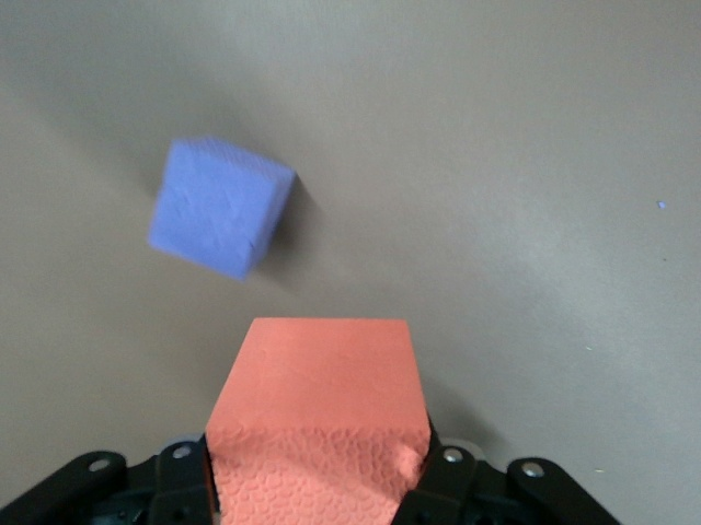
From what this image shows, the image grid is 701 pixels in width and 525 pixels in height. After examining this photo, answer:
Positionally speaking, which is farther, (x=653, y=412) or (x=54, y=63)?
(x=653, y=412)

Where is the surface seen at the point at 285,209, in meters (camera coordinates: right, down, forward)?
(-0.047, -0.040, 0.294)

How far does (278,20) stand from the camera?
25.5 centimetres

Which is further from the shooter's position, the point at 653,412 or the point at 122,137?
the point at 653,412

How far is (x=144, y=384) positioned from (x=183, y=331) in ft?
0.207

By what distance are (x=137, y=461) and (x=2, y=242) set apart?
211 millimetres

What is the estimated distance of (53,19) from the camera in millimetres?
259

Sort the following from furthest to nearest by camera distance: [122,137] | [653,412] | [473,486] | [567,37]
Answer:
[653,412] > [122,137] > [567,37] > [473,486]

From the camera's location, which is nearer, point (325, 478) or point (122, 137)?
point (325, 478)

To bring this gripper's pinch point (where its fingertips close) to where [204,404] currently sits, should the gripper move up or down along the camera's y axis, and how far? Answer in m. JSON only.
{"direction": "down", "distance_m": 0.051}

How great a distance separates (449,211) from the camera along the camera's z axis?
28.9 cm

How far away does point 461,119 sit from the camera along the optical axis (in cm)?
26.9

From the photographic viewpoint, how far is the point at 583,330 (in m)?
0.314

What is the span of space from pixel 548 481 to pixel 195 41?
0.945 feet

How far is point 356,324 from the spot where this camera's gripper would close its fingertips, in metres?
0.042

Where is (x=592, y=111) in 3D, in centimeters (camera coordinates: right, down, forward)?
(15.0, -9.8, 26.4)

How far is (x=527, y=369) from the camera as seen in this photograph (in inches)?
12.86

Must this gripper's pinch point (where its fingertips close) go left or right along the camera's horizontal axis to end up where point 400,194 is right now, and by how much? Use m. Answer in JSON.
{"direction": "right", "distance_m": 0.042}

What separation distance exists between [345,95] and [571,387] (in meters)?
0.276

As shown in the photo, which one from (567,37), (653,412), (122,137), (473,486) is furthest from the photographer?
(653,412)

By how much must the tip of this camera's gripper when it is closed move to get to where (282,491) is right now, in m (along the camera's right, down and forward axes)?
(-0.010, 0.002, -0.043)

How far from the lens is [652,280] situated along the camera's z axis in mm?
299

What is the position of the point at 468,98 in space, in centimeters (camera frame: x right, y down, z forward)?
(7.2, -10.6, 26.5)

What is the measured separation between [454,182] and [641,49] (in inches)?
5.21

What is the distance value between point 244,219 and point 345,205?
0.260 feet

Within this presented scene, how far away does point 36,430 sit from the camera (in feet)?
1.201

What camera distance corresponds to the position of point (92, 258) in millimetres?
311
